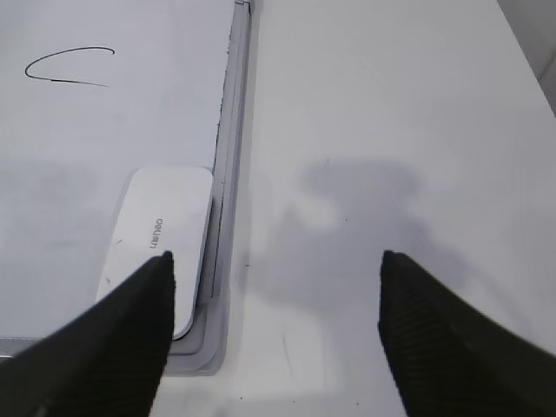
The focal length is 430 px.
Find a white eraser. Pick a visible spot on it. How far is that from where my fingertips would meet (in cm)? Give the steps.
Where the fingertips would meet: pixel (275, 282), depth ≈ 12.1 cm
White eraser: pixel (165, 210), depth ≈ 30.6 cm
Forward = object depth − fingertip depth = 30.6 − 12.1 = 18.5 cm
Right of the fingertips ≈ -8.1 cm
Down from the fingertips ≈ -1.3 cm
Distance = √(forward² + right² + down²) = √(18.5² + (-8.1)² + (-1.3)²) = 20.2 cm
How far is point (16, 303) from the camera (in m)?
0.296
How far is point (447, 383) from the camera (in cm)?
7.9
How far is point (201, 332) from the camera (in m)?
0.283
